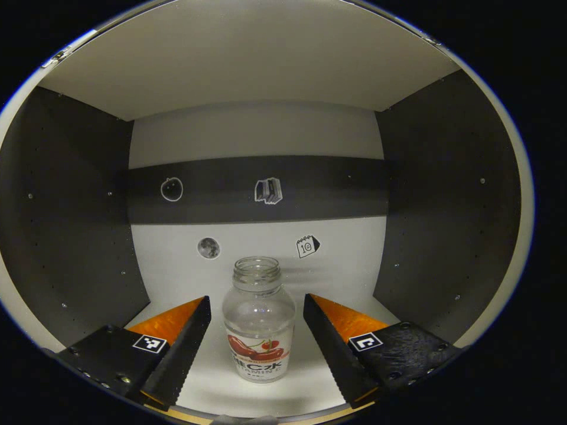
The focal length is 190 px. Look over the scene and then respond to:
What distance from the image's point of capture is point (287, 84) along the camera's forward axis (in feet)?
0.708

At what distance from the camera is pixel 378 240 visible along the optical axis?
327mm

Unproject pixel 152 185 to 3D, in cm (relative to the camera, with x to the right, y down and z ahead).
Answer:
(-21.5, -5.3, 25.4)

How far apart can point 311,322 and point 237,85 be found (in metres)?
0.332

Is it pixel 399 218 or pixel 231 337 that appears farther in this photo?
pixel 399 218

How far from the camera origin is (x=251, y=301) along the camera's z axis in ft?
0.386

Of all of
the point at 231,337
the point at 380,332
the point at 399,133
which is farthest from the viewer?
the point at 399,133

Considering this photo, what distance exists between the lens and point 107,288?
0.551ft

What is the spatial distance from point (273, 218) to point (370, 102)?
0.295 m

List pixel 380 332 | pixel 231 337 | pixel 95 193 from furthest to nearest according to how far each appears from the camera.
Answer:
1. pixel 95 193
2. pixel 231 337
3. pixel 380 332

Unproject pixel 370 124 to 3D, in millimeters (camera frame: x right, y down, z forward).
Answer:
(178, -195, 308)

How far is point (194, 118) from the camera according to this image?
0.255m

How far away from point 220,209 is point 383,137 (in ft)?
1.085

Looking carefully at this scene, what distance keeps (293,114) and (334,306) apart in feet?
1.025

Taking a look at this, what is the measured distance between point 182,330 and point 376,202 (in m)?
0.347

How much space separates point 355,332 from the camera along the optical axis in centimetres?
8.4

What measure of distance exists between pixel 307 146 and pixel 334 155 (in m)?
0.050

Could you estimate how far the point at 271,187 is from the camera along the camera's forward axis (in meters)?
0.285

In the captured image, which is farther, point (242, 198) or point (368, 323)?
point (242, 198)

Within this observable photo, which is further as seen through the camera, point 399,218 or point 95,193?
point 399,218

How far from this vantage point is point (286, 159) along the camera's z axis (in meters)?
0.286

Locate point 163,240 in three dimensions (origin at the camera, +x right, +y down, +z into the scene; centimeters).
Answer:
(-19.7, 5.3, 26.4)

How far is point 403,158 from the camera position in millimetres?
256
